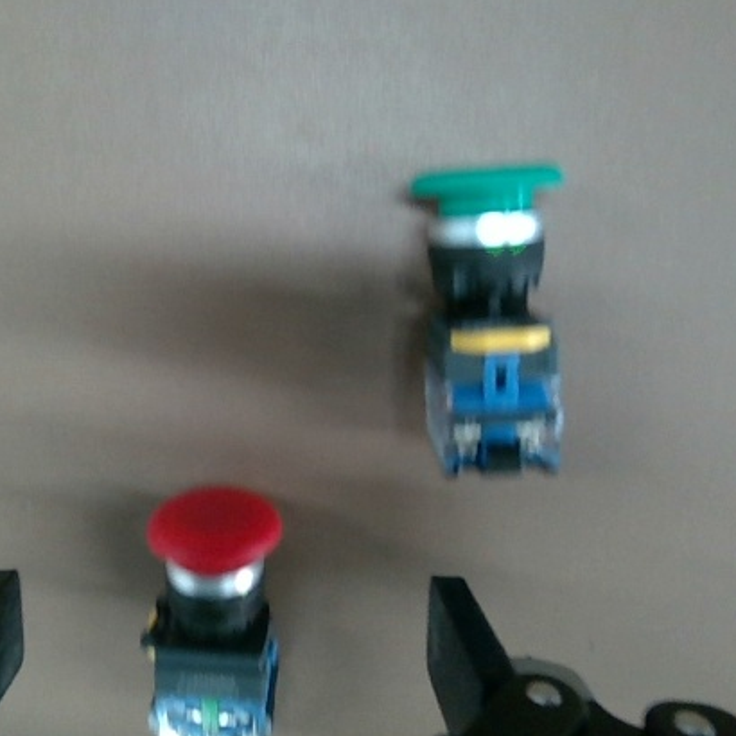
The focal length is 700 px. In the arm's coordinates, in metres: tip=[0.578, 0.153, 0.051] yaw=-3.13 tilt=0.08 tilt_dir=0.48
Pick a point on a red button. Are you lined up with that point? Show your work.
Red button: at (216, 526)
Going straight down, the gripper lands at: (245, 540)
Gap right in the image ≈ -0.008 m
Gap up in the image ≈ 0.001 m
Image right, in the arm's axes = (cos(yaw), sin(yaw)) = (cos(-3.13), sin(-3.13)) = (-1.000, -0.012)
Image up, in the arm's axes = (-sin(yaw), cos(yaw)) = (0.012, -1.000)
Move = gap right · image right + gap up · image up = -0.008 · (-1.000, -0.012) + 0.001 · (0.012, -1.000) = (0.008, -0.001) m
Goal = tip + move = (0.578, 0.153) + (0.008, -0.001) = (0.586, 0.152) m
Distance to move = √(0.008² + (-0.001)²) = 0.008 m
Lined up (within 0.02 m)? 0.008 < 0.02, so yes
